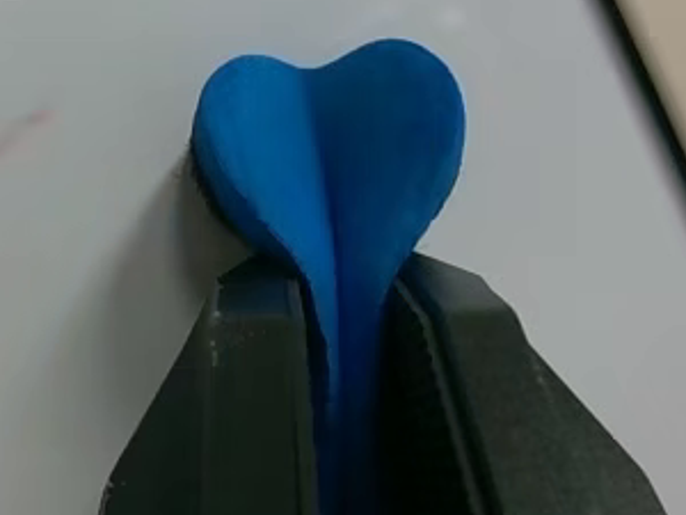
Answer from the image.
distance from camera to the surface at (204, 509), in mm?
The surface at (204, 509) sits about 62 mm away.
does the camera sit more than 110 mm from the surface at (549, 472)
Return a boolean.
False
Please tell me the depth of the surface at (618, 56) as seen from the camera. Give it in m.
It's about 0.126 m away.
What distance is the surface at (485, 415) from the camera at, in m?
Its depth is about 0.070 m.
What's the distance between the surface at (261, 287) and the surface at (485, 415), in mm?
Looks like 24 mm.
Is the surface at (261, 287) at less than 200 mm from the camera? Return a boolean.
True
